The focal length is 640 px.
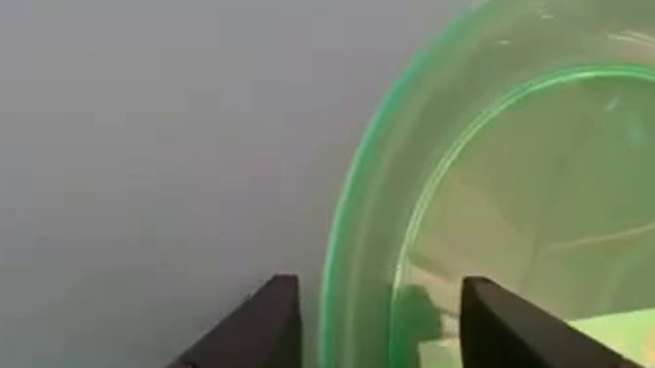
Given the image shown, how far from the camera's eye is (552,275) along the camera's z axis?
13.0 centimetres

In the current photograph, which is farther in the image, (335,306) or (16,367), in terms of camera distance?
(335,306)

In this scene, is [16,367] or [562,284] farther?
[562,284]

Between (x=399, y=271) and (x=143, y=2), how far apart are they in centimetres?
6.6

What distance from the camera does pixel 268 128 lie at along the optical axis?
0.369ft

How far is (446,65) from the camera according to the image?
0.130 meters

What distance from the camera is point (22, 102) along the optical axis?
0.099m

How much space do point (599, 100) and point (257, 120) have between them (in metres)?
0.080

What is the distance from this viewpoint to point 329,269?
0.112 meters

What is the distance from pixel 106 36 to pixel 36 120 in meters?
0.018

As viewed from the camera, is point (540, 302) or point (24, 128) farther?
point (540, 302)

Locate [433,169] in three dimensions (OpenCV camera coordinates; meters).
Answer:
(0.021, -0.003, 0.125)

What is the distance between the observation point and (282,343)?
0.086m

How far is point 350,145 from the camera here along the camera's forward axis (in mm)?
118

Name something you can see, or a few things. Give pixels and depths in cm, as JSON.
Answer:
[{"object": "small bright green plate", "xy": [624, 251], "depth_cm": 13.7}]

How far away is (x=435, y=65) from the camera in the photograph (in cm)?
12.8

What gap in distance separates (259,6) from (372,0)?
0.023 metres

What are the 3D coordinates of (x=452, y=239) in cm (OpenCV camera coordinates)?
(2.4, 1.1, 12.4)
